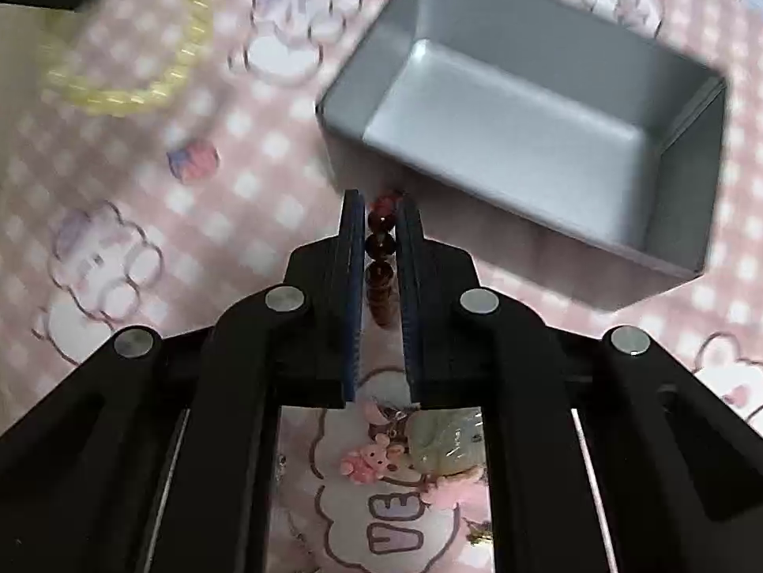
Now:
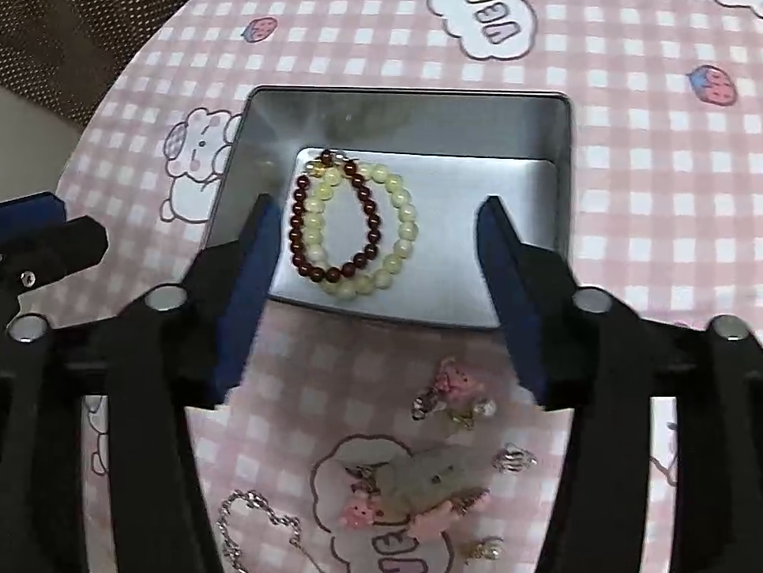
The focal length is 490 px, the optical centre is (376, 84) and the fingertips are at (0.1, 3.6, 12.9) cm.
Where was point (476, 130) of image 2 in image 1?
[615, 74]
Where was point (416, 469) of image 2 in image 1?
[458, 423]
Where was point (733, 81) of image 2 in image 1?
out of view
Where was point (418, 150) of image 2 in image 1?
[537, 81]
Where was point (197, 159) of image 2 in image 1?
[291, 18]
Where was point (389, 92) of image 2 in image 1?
[561, 7]
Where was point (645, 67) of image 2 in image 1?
[745, 96]
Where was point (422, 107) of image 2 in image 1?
[578, 35]
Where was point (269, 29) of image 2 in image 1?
out of view
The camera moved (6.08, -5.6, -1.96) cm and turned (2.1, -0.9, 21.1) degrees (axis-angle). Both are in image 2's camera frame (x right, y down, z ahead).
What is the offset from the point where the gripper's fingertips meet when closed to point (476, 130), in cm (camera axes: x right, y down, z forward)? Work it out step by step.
Same point in image 1: (615, 74)
Lens distortion: too large to triangulate
Depth ≈ 22.0 cm
Right of the camera = (x - centre x) * depth / focal length = (476 - 376) * 22.0 / 490 = 4.5 cm
Down from the camera = (y - centre y) * depth / focal length = (130 - 84) * 22.0 / 490 = 2.1 cm
From the fingertips = (right, down, depth) - fingertips = (4.5, 2.1, 22.0) - (0.1, 3.6, 12.9) = (4.4, -1.5, 9.1) cm
Is that point where the fingertips would close? no
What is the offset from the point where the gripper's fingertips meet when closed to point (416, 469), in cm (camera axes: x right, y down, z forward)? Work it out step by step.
Same point in image 1: (458, 423)
Lens distortion: too large to triangulate
Depth ≈ 17.0 cm
Right of the camera ≈ 1.8 cm
Down from the camera ≈ 17.4 cm
From the fingertips = (right, down, depth) - fingertips = (1.8, 17.4, 17.0) - (0.1, 3.6, 12.9) = (1.7, 13.8, 4.1) cm
Is that point where the fingertips would close? no
